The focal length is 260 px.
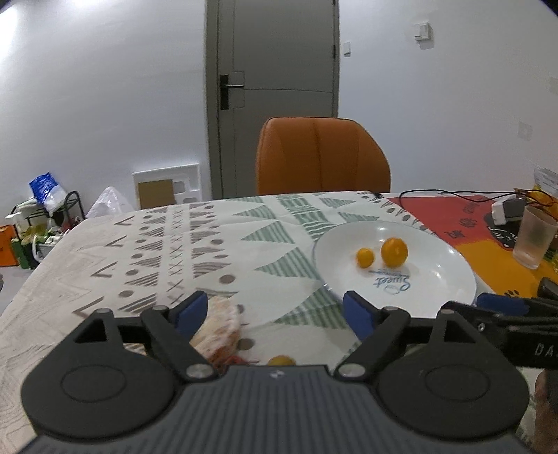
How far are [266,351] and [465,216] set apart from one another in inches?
22.18

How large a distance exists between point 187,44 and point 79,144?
97.0cm

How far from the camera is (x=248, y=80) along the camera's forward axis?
1440mm

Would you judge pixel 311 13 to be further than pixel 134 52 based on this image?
Yes

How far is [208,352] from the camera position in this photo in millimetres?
198

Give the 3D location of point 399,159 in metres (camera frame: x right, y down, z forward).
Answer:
(0.611, -0.369, 1.154)

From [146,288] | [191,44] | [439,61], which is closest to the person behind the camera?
[146,288]

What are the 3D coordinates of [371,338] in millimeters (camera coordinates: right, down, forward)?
(31, 34, 75)

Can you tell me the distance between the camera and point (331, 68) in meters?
1.505

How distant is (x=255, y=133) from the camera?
5.297 feet

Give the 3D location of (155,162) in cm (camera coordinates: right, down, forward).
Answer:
(-79.5, -46.2, 152.8)

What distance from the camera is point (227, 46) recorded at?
4.249 feet

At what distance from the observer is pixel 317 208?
49.4 cm

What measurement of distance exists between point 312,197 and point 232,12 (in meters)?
1.510

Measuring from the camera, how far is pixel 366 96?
1.301 meters

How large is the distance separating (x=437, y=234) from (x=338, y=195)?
236mm

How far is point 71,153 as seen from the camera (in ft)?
4.295

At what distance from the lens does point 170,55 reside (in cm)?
123.0

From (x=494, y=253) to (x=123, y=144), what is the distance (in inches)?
73.48

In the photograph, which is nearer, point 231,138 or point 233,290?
point 233,290

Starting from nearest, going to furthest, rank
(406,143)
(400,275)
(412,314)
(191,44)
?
(412,314) < (400,275) < (406,143) < (191,44)

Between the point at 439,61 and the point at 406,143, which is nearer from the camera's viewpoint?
the point at 439,61

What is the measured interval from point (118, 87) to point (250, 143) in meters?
0.987
